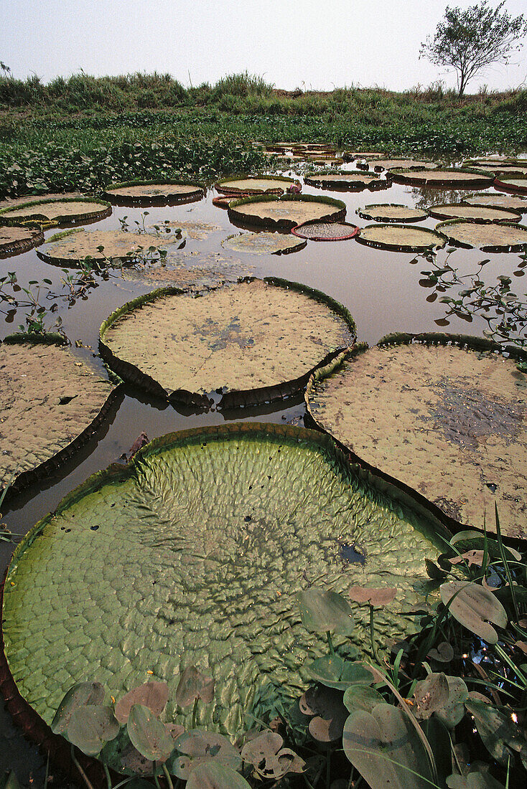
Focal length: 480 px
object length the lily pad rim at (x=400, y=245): 0.93 metres
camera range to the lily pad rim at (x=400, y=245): 4.75 metres
